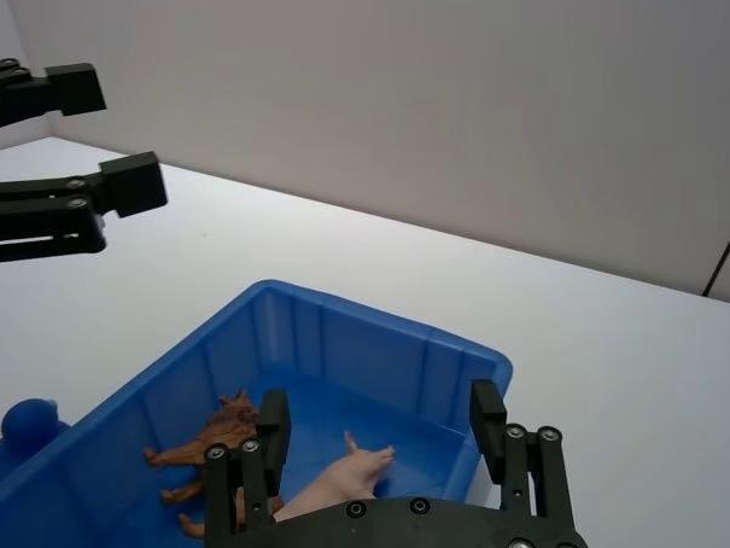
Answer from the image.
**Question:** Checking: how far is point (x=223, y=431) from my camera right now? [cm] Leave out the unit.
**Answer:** 27.1

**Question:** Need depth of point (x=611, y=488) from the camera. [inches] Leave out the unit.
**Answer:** 11.4

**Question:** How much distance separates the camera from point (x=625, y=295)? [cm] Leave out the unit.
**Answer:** 45.0

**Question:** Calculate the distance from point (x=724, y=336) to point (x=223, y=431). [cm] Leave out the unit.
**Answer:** 41.3

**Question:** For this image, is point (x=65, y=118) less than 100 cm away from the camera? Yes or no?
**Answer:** Yes.

